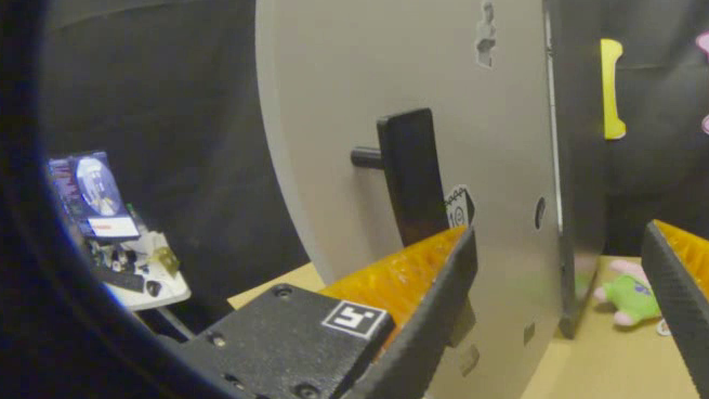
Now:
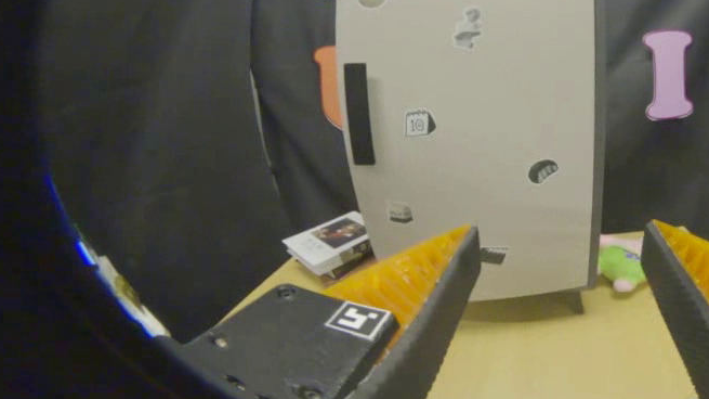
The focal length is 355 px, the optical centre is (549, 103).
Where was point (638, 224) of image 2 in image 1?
hidden
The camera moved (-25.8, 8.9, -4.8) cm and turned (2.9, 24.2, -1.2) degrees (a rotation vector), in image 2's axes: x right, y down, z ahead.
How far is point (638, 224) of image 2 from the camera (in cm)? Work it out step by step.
Same point in image 1: hidden, so can't triangulate
Estimated depth ≈ 105.1 cm
